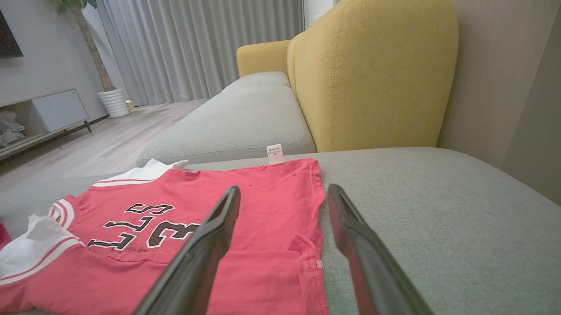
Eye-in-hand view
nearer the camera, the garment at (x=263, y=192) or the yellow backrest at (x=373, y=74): garment
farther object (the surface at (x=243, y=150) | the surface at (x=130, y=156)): surface at (x=130, y=156)
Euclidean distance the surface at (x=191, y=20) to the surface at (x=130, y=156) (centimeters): 262.3
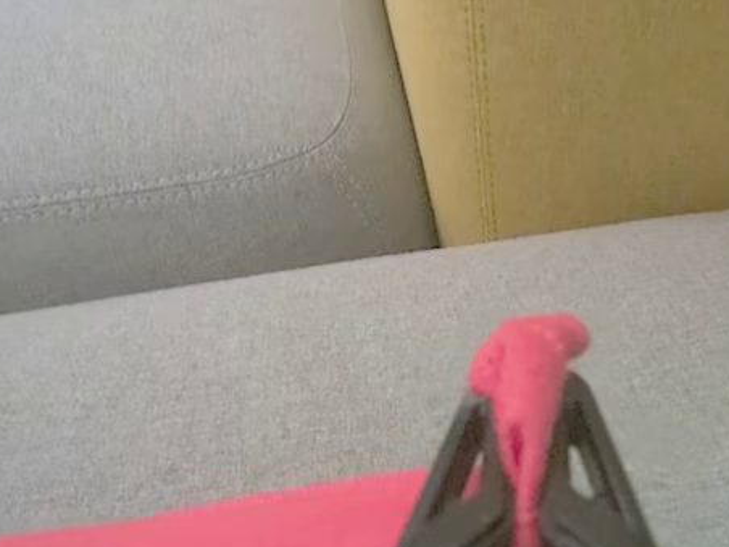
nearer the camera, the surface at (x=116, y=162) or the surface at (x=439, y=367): surface at (x=439, y=367)
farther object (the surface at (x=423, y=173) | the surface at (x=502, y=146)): surface at (x=423, y=173)
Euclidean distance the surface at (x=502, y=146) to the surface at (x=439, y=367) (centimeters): 17.2
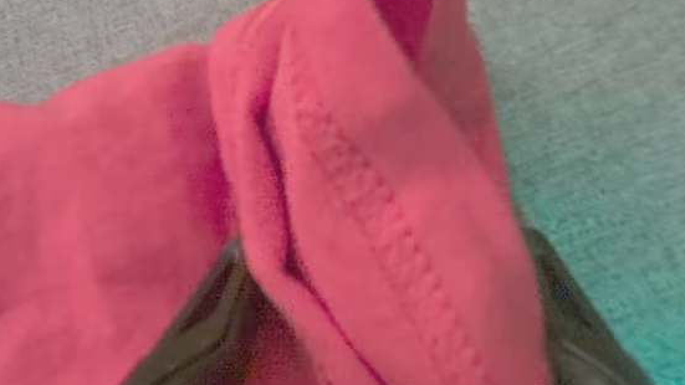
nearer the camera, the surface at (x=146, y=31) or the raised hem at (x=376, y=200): raised hem at (x=376, y=200)
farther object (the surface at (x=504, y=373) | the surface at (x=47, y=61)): surface at (x=47, y=61)
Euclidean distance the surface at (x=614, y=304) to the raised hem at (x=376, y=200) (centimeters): 4.2
